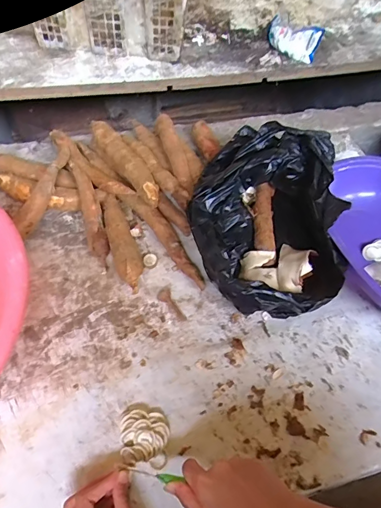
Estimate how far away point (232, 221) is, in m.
0.509
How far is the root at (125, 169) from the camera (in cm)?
64.1
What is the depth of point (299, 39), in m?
0.847
